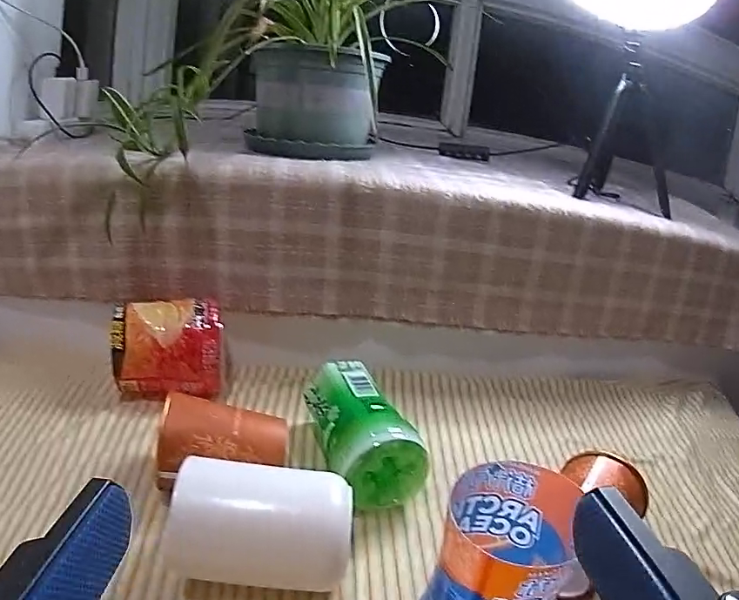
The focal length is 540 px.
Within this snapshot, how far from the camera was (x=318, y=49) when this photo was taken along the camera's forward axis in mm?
491

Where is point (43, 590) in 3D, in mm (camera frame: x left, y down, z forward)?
(51, 45, 64)

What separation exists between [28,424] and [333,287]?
302mm

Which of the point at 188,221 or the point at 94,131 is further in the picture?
the point at 94,131

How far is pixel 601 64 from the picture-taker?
1.178 m

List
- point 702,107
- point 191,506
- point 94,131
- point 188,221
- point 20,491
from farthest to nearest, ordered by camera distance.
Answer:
point 702,107 → point 94,131 → point 188,221 → point 20,491 → point 191,506

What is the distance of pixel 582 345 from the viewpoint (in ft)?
1.809

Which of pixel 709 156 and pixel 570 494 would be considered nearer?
pixel 570 494

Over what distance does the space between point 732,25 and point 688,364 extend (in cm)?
126.0

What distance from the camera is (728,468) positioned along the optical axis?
436 mm

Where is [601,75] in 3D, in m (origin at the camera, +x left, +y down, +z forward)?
(-0.591, -0.578, 1.192)

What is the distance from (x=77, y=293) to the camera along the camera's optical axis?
18.24 inches

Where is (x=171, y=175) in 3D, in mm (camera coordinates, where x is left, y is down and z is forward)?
(171, -111, 437)

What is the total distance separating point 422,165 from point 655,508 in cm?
42.6

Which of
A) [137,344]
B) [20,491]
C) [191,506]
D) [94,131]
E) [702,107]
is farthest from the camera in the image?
[702,107]

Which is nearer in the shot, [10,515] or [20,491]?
[10,515]

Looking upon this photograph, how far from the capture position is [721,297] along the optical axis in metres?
0.540

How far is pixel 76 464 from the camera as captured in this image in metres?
0.347

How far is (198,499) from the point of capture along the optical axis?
25.8cm

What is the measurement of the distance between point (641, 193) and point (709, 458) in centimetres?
39.3

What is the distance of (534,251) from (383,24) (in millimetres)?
871

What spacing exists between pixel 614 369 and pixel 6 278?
665 mm

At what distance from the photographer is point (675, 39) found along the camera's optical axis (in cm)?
114.2
